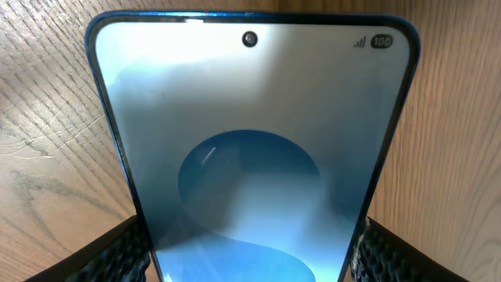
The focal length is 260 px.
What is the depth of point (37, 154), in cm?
18.7
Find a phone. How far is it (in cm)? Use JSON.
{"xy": [253, 98], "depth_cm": 6.7}
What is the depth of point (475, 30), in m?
0.197
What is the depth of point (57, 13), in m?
0.141
